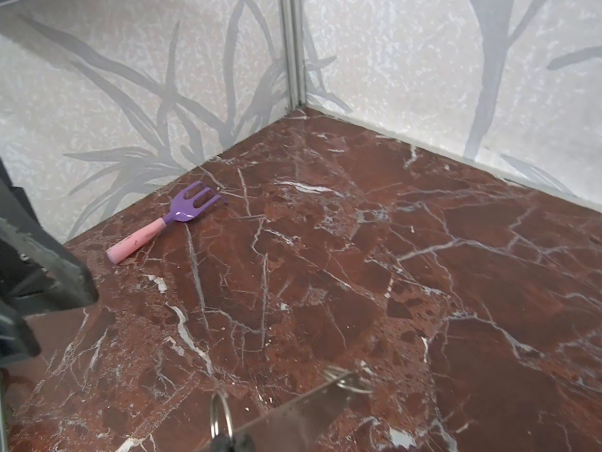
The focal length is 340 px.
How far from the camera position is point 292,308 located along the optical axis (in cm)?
42.4

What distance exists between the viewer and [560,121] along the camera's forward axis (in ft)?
1.736

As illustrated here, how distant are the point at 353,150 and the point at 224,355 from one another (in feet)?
1.376

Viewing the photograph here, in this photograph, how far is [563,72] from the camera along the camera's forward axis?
1.654 feet

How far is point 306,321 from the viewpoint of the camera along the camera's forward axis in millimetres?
410

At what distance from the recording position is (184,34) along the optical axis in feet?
2.051

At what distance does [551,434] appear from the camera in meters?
0.323

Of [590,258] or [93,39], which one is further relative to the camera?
[93,39]

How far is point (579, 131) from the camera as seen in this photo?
519mm

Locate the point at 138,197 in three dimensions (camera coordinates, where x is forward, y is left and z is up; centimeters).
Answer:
(68.2, 34.7, 5.7)

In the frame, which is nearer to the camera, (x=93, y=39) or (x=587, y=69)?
(x=587, y=69)

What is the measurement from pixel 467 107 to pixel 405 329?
36.4cm

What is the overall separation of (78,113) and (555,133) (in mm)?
711

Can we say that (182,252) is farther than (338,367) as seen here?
Yes

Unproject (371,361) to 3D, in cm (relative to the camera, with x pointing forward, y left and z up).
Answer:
(37.2, -7.0, -13.2)

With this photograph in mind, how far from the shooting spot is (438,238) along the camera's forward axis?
490 mm

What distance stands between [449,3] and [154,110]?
493 millimetres

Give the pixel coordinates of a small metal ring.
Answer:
(221, 410)
